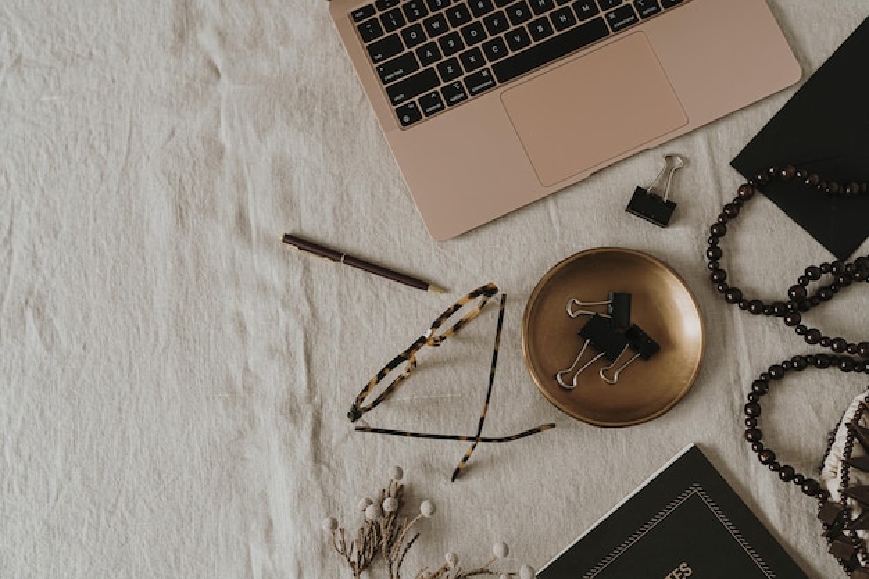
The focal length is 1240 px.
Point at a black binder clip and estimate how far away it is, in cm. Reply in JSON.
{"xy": [598, 342], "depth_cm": 92.4}
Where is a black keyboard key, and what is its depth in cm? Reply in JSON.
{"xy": [550, 50], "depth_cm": 95.6}
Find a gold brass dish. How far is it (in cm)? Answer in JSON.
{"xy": [647, 311], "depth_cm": 94.6}
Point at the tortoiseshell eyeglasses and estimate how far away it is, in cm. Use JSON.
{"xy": [408, 367], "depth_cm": 93.9}
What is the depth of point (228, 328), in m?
0.954
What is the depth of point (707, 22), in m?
0.957
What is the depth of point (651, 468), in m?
0.943
